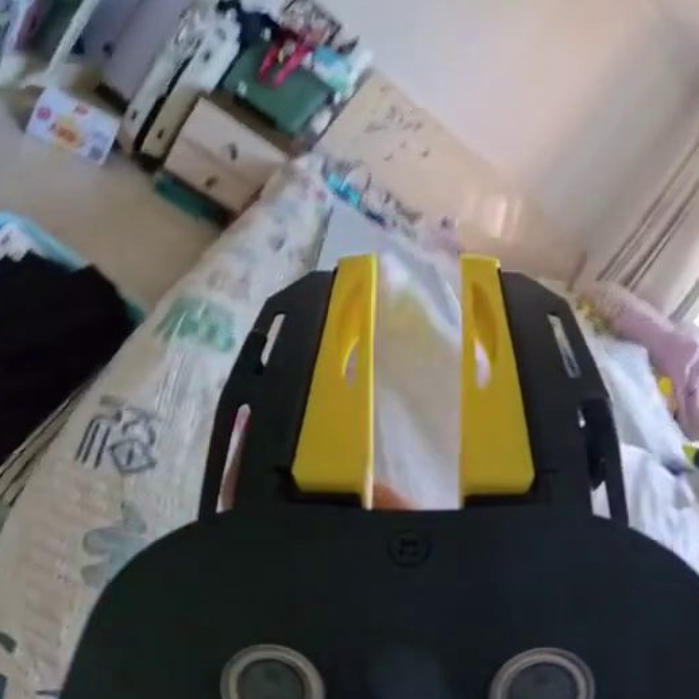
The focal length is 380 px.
Which is more close to camera, the spot at (x=636, y=128) or the spot at (x=331, y=78)? Reply in plain English.
Going with the spot at (x=331, y=78).
Is the spot at (x=630, y=205) nearer to the point the photo was taken from than the spot at (x=387, y=20)?
No
What's the distance to the spot at (x=436, y=278) from the camera position in m? Reply in plain English.
I'd estimate 1.77 m.
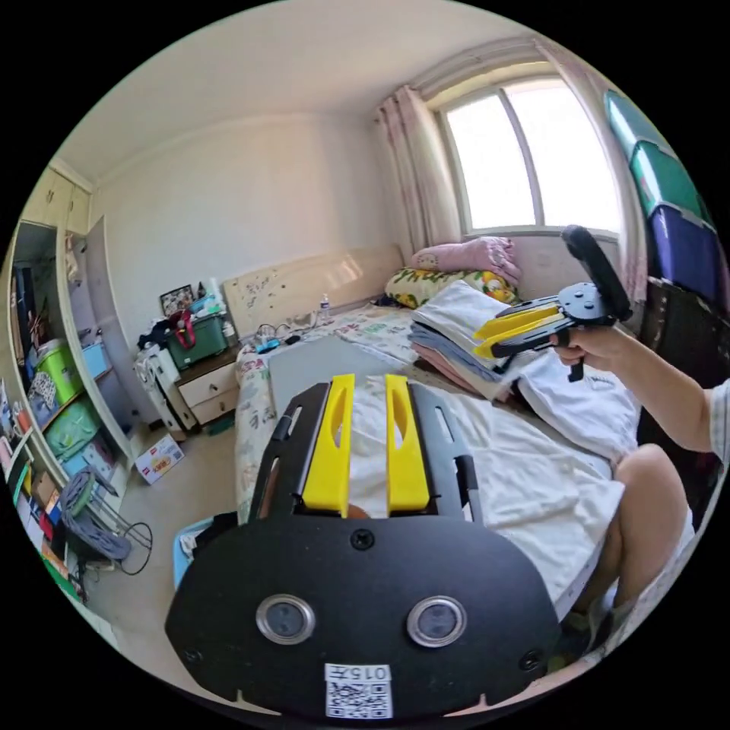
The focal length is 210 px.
Which is more close to camera, the spot at (x=376, y=255) or the spot at (x=273, y=235)? Reply in plain English.
Going with the spot at (x=273, y=235).
Is the spot at (x=212, y=226) nearer to the point the photo was taken from than the spot at (x=473, y=530)?
No
What's the distance to the spot at (x=404, y=228) from the camera position in m? Reply in plain English.
I'd estimate 2.61 m.
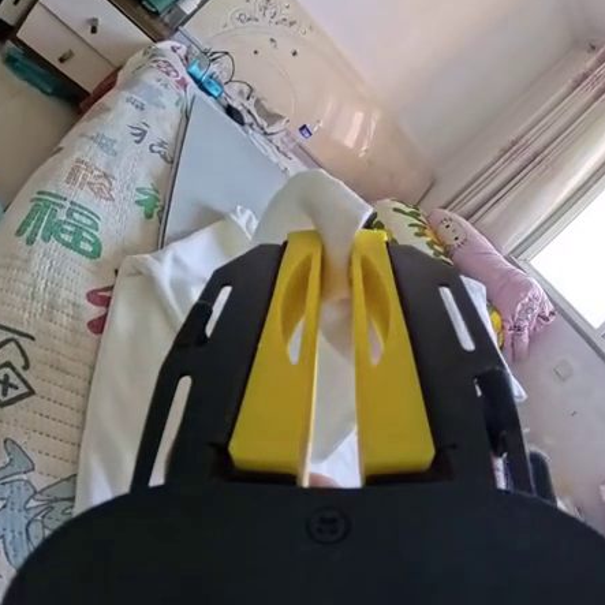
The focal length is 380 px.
Which is more close to camera, the spot at (x=583, y=429) or the spot at (x=518, y=8)? Reply in plain English.
Going with the spot at (x=583, y=429).
Is the spot at (x=600, y=150) nearer to the point the photo was taken from than the spot at (x=594, y=462)?
No
What's the distance to the spot at (x=500, y=226) from the camera position in m? Reply in plain English.
I'd estimate 2.72 m.
